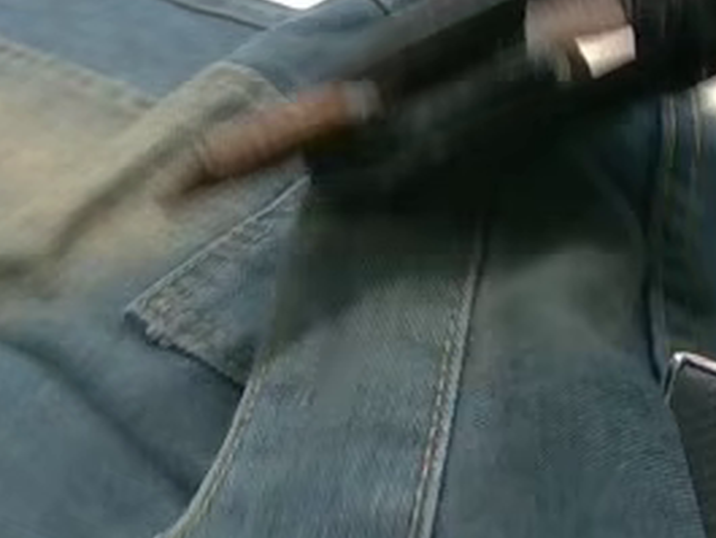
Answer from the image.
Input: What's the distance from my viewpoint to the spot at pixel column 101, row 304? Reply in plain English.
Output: In camera coordinates, the spot at pixel column 101, row 304 has a depth of 23.3 centimeters.
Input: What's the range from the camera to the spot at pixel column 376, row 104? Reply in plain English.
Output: The z-distance from the camera to the spot at pixel column 376, row 104 is 21.1 centimeters.
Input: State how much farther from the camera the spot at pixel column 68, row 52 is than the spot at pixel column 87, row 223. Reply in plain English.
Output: The front-to-back separation from the spot at pixel column 87, row 223 back to the spot at pixel column 68, row 52 is 8.0 centimeters.
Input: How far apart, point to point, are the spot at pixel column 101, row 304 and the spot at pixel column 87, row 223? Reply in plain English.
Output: The direct distance between the spot at pixel column 101, row 304 and the spot at pixel column 87, row 223 works out to 3.3 centimeters.
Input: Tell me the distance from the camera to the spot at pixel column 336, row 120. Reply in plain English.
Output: Relative to the camera, the spot at pixel column 336, row 120 sits at a depth of 21.0 centimeters.
